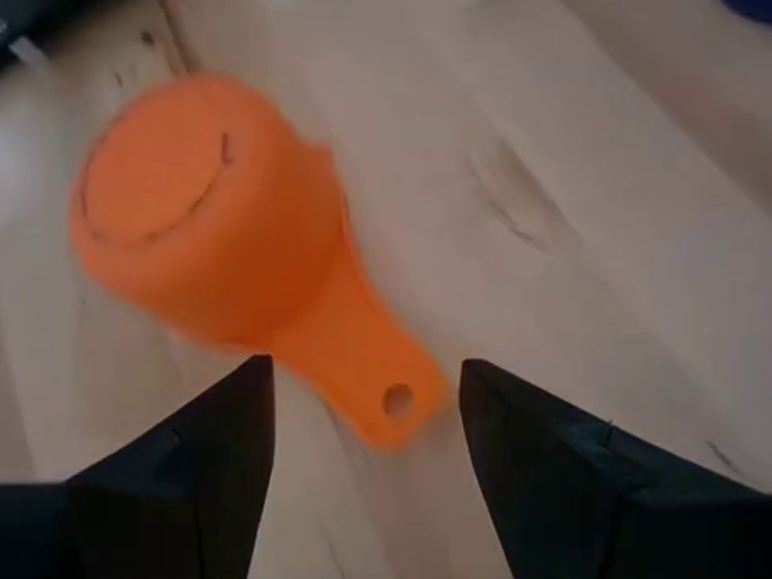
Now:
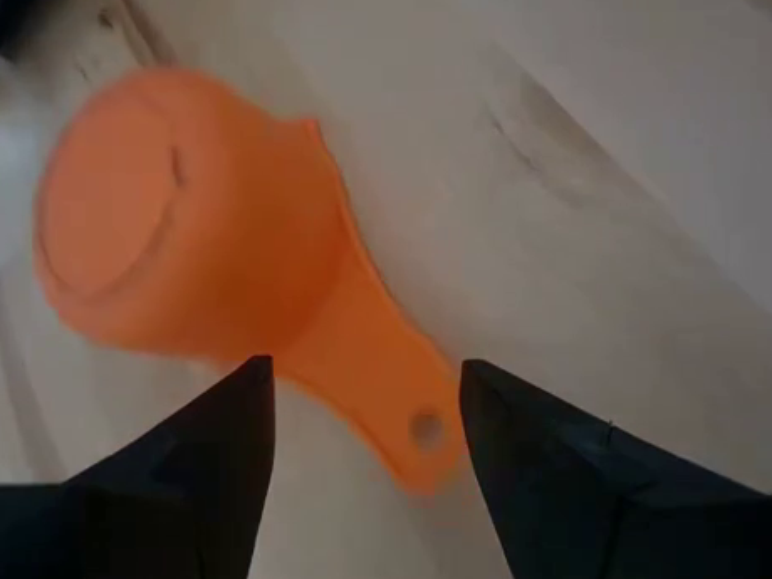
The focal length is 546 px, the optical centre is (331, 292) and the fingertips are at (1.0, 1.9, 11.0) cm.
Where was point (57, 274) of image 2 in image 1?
[91, 223]
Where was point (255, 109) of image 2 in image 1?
[289, 125]
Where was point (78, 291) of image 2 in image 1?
[108, 239]
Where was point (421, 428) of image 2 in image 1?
[394, 402]
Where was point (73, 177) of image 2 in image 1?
[126, 145]
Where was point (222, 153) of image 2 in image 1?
[265, 148]
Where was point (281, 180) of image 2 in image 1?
[303, 181]
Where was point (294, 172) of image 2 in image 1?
[312, 179]
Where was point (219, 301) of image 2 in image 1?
[236, 266]
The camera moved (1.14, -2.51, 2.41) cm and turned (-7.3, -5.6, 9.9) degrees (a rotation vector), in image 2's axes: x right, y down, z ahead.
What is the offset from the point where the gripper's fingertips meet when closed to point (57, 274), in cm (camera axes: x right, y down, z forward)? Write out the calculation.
Match in image 1: (91, 223)
Lens distortion: small
Without the rotation = (91, 223) rotated by (7.3, 5.6, -9.9) degrees = (134, 193)
Parallax in y = 193 − 274 = -81 px
Pixels from centre = 193 − 292 = -99 px
Depth = (focal length × move down − pixels from centre × move ahead) / parallax = (546 × (-2.51) − (-99) × 2.41) / (-81) = (-1370.46 − (-238.59)) / (-81) = -1131.87 / (-81) = 14.0 cm
Right of the camera = (x − centre x) × depth / focal length = (57 − 331) × 14.0 / 546 = -7.0 cm
Down from the camera = (y − centre y) × depth / focal length = (274 − 292) × 14.0 / 546 = -0.5 cm
From the fingertips = (right, down, depth) − fingertips = (-7.0, -0.5, 14.0) − (1.0, 1.9, 11.0) = (-8.0, -2.4, 3.0) cm
Would the fingertips close on that exact spot? no
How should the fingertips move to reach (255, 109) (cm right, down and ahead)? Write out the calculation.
Match in image 1: (289, 125)
Lens distortion: small
Without the rotation = (289, 125) rotated by (7.3, 5.6, -9.9) degrees = (306, 53)
Parallax in y = 53 − 109 = -56 px
Pixels from centre = 53 − 292 = -239 px
Depth = (focal length × move down − pixels from centre × move ahead) / parallax = (546 × (-2.51) − (-239) × 2.41) / (-56) = (-1370.46 − (-575.99)) / (-56) = -794.47 / (-56) = 14.2 cm
Right of the camera = (x − centre x) × depth / focal length = (255 − 331) × 14.2 / 546 = -2.0 cm
Down from the camera = (y − centre y) × depth / focal length = (109 − 292) × 14.2 / 546 = -4.8 cm
From the fingertips = (right, down, depth) − fingertips = (-2.0, -4.8, 14.2) − (1.0, 1.9, 11.0) = (-3.0, -6.7, 3.2) cm
Would the fingertips close on that exact spot? no
